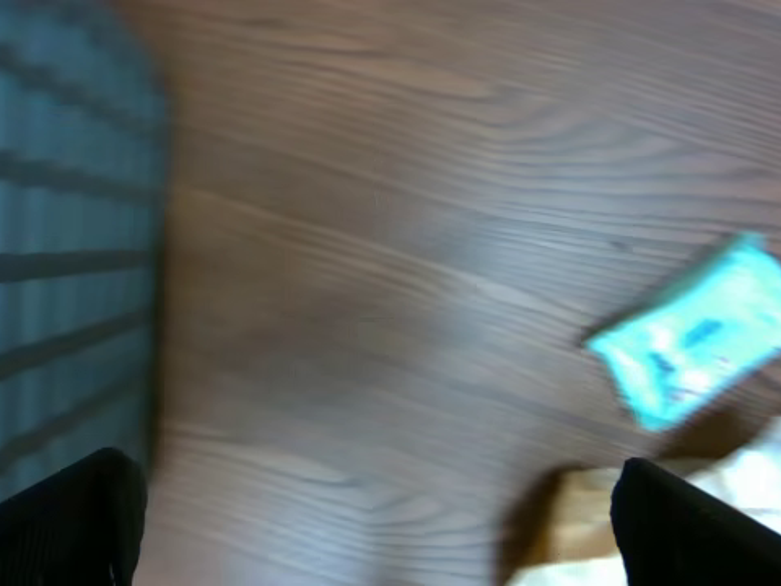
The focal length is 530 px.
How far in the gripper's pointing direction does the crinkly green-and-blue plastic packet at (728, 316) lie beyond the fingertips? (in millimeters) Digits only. 217
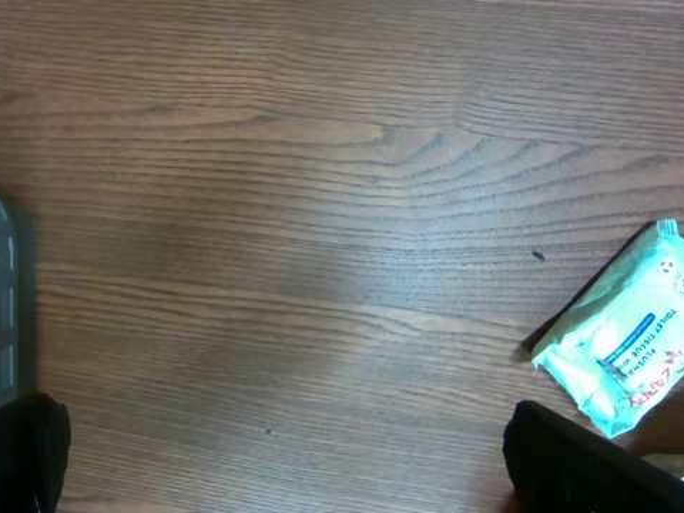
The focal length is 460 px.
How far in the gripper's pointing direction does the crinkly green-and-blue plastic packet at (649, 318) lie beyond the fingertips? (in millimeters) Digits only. 164
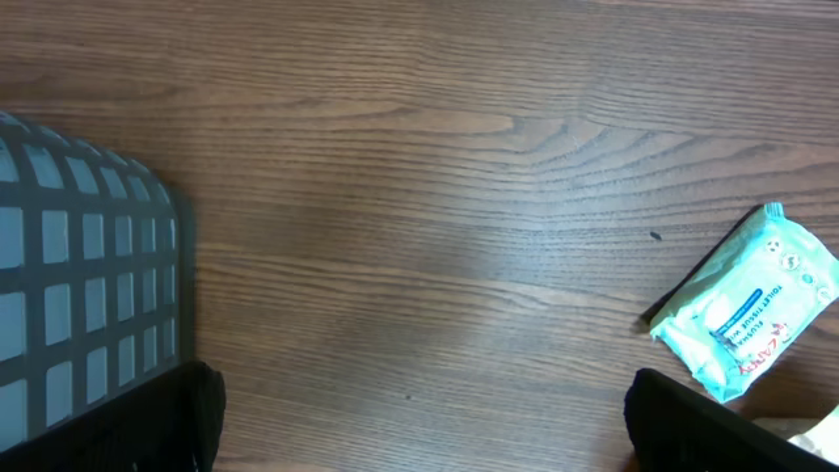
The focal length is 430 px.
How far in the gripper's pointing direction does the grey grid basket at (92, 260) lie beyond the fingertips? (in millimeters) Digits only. 116
